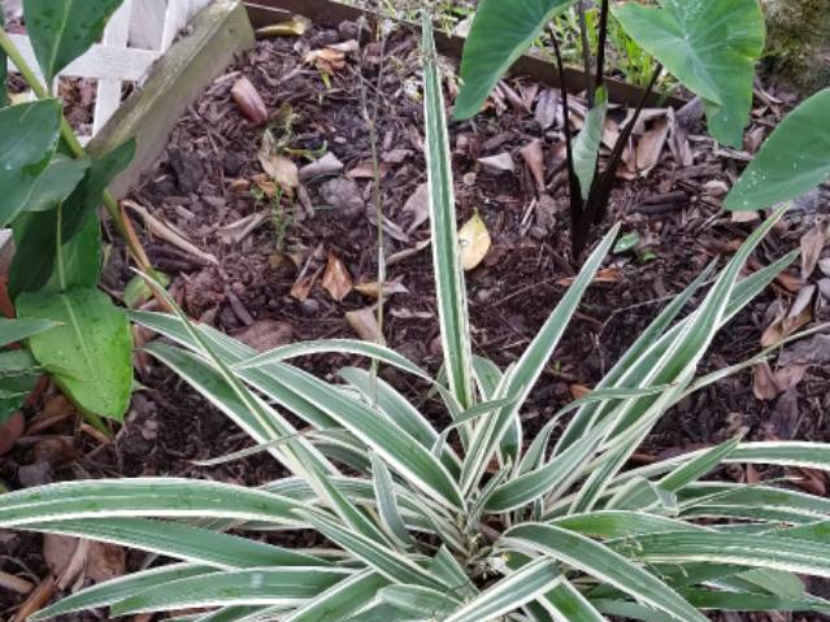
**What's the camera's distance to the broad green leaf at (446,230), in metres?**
Maybe 1.22 m.

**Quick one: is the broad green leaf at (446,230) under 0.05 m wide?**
yes

